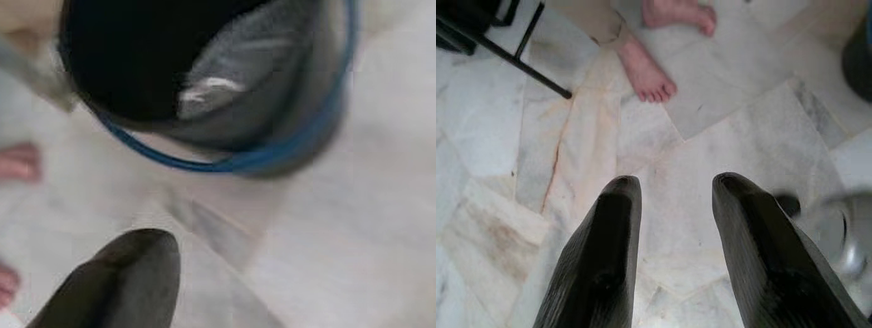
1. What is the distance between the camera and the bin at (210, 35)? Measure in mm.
About 710 mm.
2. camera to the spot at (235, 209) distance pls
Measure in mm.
The spot at (235, 209) sits about 723 mm away.
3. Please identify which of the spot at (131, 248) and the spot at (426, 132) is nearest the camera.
That's the spot at (131, 248).
